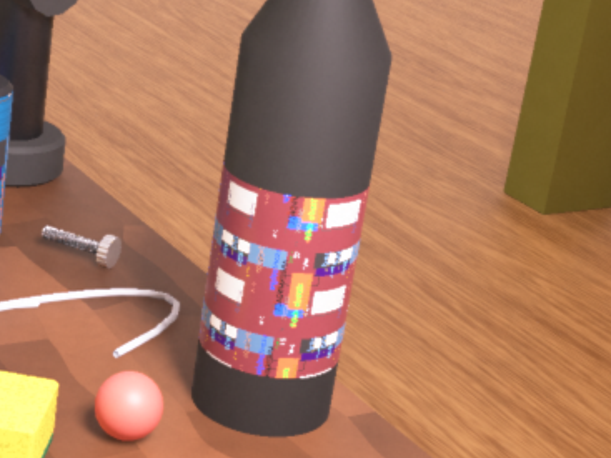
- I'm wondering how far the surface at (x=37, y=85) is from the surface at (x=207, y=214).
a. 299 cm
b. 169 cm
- b
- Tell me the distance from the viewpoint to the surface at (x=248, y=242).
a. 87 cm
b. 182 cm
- a
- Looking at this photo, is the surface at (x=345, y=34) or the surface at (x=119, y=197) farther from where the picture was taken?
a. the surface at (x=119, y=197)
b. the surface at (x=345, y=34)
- a
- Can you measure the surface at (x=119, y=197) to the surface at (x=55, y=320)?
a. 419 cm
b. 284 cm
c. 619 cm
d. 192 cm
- d
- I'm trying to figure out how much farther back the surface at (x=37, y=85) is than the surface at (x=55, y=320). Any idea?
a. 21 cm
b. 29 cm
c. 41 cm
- a
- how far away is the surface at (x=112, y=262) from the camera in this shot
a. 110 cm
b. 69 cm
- a
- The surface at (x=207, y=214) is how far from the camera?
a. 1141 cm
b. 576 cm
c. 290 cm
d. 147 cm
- c
